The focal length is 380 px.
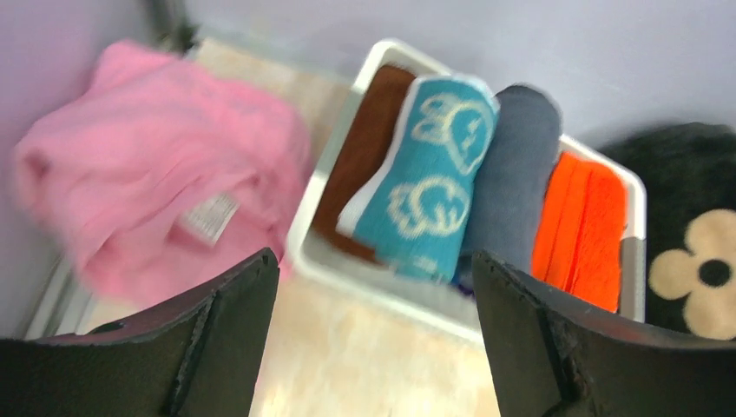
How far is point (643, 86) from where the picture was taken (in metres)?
0.368

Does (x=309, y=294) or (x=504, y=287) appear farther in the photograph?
(x=309, y=294)

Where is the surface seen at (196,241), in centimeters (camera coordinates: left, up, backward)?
(11.5, -2.2, -24.2)

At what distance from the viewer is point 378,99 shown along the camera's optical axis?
27.7 centimetres

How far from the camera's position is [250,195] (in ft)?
0.858

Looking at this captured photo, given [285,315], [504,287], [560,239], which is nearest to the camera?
[504,287]

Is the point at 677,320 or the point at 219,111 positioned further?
the point at 677,320

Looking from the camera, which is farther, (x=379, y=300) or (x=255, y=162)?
(x=255, y=162)

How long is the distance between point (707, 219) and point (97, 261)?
0.494m

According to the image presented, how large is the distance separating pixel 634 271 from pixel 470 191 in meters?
0.170

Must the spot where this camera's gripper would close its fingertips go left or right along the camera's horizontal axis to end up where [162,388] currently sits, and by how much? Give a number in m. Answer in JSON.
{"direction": "left", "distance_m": 0.039}

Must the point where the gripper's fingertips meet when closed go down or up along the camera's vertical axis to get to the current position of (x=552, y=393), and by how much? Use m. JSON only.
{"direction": "down", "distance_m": 0.022}

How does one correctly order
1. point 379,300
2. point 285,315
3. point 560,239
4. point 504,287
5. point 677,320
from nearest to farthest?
point 504,287 → point 379,300 → point 560,239 → point 285,315 → point 677,320

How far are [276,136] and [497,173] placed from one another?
17.1 cm

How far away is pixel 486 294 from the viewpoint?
5.08 inches

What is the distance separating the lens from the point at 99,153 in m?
0.216

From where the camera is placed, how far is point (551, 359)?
3.26 inches

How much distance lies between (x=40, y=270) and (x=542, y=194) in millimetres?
356

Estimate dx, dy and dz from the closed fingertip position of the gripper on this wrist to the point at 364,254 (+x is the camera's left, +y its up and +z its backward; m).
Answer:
(0.007, -0.013, -0.116)

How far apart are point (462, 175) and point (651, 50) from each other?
23.8cm

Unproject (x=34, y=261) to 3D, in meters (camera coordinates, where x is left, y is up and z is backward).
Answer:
(0.224, -0.035, -0.244)

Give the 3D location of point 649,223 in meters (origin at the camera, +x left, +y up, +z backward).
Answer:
(-0.279, -0.015, -0.376)

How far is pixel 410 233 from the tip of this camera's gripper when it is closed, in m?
0.073

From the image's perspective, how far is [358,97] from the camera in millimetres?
277

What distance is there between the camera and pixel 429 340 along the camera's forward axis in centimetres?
32.7

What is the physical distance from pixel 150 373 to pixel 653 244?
17.27 inches

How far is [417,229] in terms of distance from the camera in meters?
0.220
